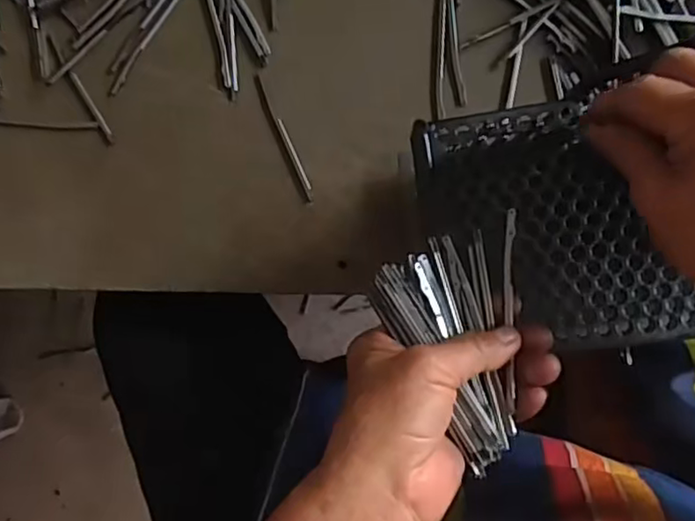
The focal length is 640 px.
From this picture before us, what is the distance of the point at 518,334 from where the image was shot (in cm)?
32.2

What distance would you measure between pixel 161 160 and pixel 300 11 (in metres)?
0.156

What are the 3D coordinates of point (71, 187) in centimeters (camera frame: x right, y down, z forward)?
(-21.0, -5.5, 48.6)

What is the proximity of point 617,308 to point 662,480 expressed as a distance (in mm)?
114

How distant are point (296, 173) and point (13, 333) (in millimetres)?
763

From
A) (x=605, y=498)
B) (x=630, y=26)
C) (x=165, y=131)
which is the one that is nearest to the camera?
(x=605, y=498)

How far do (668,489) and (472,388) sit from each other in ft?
0.480

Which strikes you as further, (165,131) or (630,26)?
(165,131)

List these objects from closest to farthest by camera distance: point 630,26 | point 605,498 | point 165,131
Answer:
point 605,498
point 630,26
point 165,131

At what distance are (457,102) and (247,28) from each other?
6.71 inches

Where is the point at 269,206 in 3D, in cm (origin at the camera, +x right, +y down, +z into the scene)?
(-5.8, -4.0, 47.2)

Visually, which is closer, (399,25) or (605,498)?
(605,498)

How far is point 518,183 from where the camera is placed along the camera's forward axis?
36.7cm

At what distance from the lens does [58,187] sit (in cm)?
48.8

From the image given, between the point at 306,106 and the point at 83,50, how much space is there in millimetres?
187

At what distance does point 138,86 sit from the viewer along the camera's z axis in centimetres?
49.3

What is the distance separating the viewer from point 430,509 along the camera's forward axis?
0.283 meters

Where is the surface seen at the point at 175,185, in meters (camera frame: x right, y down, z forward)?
(-0.129, -0.056, 0.476)

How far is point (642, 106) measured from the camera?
278mm

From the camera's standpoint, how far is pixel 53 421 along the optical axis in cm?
101.0

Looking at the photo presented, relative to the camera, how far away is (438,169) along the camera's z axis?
375 millimetres

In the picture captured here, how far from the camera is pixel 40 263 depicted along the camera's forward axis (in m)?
0.474

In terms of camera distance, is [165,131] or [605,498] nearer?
[605,498]
